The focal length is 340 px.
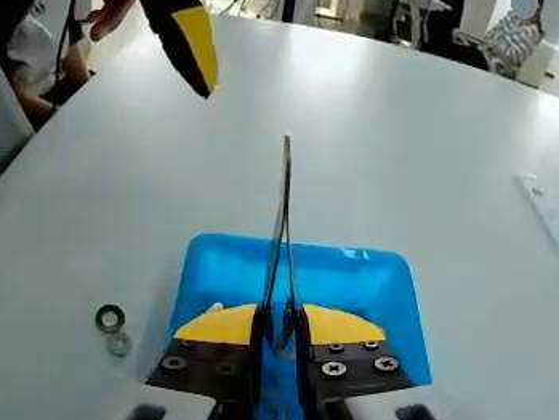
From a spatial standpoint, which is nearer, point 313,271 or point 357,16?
point 313,271

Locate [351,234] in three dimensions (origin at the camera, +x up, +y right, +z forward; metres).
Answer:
(-0.021, 0.057, 0.267)

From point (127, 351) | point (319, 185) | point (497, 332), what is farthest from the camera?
point (319, 185)

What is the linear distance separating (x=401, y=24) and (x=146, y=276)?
2.416 meters

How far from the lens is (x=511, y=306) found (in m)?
0.229

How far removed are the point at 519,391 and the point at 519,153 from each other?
0.380m

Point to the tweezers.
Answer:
[284, 228]

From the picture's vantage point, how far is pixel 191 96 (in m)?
0.378

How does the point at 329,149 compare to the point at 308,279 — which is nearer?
the point at 308,279

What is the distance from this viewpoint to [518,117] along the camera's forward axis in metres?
0.518

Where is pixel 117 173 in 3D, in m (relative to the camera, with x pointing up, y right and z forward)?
(0.027, -0.141, 0.271)

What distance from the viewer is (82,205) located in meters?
0.239

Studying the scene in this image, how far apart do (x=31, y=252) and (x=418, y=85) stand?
0.587 metres

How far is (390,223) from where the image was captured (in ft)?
0.924

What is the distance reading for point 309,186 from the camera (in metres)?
0.300

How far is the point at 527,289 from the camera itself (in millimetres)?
243

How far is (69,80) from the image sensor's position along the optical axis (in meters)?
0.733

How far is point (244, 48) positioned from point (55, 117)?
12.96 inches
